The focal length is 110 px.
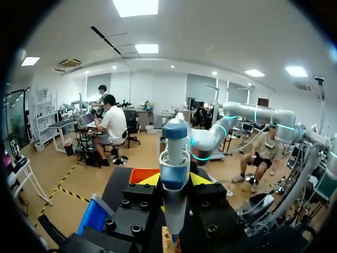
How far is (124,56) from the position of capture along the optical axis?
270.9 cm

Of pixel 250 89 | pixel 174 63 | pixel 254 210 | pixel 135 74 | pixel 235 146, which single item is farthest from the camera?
pixel 135 74

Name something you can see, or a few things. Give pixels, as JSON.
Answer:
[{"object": "pipette", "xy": [173, 159]}]

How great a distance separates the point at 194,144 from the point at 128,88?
5186 millimetres

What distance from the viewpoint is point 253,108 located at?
0.532 metres

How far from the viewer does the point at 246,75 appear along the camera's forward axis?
352.3 centimetres

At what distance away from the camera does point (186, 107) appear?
211.26 inches

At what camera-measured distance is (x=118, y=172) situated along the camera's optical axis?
69.5cm

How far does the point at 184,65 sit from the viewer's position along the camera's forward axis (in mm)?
3676

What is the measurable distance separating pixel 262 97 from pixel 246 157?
582.7 centimetres

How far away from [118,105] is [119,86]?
1.231 metres

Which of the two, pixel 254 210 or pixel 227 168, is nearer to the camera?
pixel 254 210

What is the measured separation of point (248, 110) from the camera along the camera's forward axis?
0.555 metres

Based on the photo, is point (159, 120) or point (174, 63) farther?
point (174, 63)

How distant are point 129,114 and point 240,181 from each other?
10.505 ft

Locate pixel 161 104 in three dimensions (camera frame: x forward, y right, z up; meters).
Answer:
(5.108, -0.595, 1.265)

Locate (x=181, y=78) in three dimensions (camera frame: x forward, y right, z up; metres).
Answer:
(4.947, 0.399, 2.540)

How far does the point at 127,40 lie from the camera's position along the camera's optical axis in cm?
176.2
